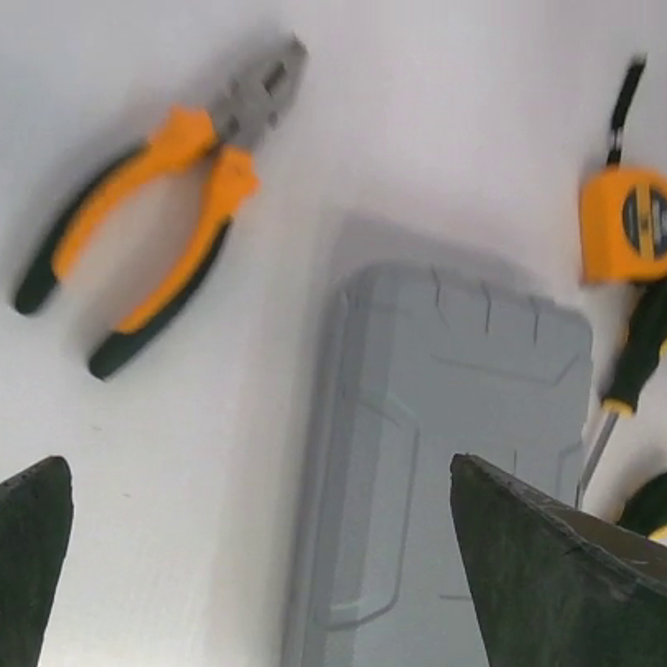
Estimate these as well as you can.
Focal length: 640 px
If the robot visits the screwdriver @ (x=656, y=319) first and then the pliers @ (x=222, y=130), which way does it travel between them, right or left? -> Left
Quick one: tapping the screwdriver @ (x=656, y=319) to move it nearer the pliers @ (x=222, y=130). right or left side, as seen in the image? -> Right
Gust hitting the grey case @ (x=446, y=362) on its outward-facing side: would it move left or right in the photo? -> Left
